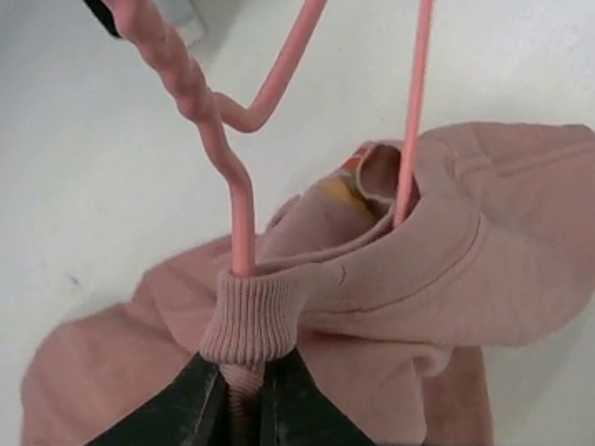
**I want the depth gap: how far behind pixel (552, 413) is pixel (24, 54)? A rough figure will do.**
18cm.

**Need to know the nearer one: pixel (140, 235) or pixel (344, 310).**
Pixel (344, 310).

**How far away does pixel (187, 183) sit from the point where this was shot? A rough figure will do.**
49cm.

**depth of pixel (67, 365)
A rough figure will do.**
45cm.

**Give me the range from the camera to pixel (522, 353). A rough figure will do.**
40cm.

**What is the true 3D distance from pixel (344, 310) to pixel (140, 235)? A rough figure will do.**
35cm.

